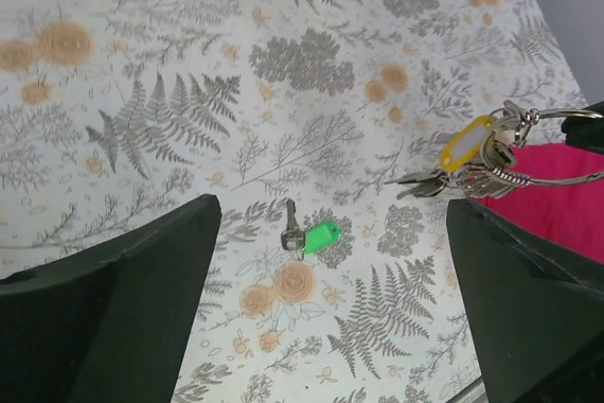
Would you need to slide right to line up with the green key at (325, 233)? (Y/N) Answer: N
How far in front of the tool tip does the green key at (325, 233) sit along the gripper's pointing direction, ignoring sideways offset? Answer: 13.1 cm
